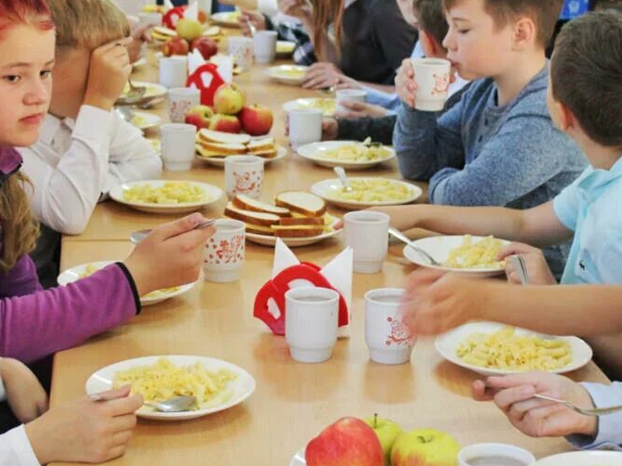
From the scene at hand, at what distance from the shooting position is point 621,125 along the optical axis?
78.7 inches

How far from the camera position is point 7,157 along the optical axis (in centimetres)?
196

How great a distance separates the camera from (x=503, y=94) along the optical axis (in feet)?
8.53

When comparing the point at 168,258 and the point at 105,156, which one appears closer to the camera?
the point at 168,258

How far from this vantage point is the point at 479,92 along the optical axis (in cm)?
280

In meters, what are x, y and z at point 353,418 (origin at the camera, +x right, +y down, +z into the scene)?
(0.05, 0.20, 1.26)

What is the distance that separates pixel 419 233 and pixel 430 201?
0.24 meters

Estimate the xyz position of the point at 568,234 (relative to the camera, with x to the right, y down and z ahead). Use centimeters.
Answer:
(50, 0, 228)

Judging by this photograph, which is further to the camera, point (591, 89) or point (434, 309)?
point (591, 89)

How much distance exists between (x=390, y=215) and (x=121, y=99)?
1.41m

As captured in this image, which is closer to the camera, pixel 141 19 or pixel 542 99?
pixel 542 99

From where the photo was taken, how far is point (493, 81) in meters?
2.72

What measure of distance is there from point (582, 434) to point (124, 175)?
4.68 ft

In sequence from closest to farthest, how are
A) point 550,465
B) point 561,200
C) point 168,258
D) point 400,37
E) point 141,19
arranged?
point 550,465 → point 168,258 → point 561,200 → point 400,37 → point 141,19

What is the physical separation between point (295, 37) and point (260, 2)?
511mm

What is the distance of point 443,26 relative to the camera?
303 cm

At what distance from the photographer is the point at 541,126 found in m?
2.40

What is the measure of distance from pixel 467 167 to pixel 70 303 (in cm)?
103

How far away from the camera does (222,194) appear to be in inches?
96.0

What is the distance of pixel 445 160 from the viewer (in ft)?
9.09

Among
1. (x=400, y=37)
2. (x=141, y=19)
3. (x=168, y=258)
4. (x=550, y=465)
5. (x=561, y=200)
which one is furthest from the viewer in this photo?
(x=141, y=19)

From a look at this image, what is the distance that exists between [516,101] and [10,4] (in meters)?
1.12

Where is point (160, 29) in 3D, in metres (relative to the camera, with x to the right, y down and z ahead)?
(-0.61, -0.82, 4.69)
